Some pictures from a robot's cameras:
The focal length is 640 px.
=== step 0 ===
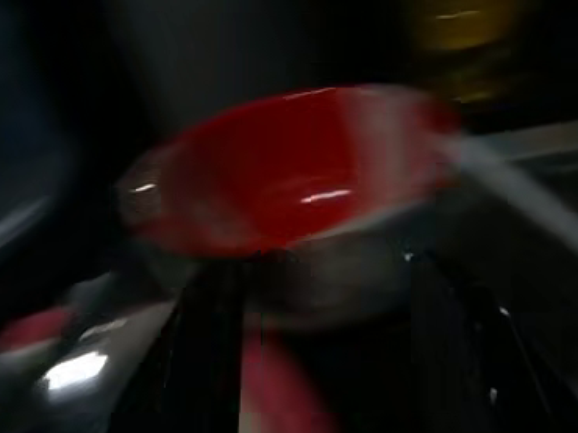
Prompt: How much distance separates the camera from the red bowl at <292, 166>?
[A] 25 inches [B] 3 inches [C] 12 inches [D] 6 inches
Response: C

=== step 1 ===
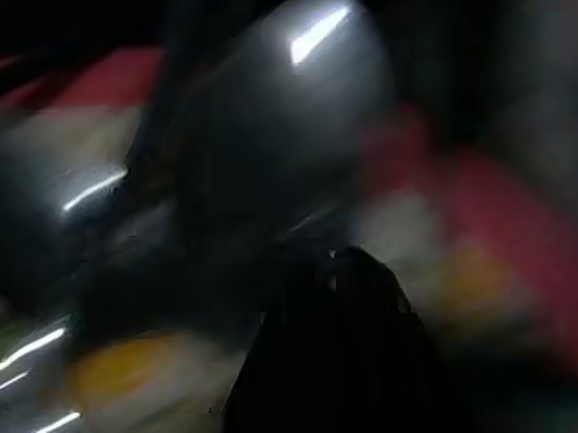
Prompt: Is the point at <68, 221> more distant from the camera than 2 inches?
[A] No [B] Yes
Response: B

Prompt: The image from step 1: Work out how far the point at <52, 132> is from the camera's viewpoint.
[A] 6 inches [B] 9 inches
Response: A

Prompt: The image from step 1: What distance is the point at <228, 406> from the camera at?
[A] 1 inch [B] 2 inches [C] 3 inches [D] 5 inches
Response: C

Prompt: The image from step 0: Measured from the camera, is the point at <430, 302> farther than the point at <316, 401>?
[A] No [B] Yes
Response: A

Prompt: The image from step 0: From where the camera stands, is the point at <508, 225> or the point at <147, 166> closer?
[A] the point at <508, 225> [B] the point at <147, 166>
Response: B

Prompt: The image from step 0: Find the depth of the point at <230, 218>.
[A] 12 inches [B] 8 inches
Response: A

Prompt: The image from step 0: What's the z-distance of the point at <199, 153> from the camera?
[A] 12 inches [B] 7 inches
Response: A

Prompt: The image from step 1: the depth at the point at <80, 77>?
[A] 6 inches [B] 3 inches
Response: A

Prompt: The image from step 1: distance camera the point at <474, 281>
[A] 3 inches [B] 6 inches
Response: B

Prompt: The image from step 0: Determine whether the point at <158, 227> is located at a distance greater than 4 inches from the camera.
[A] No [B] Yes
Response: B

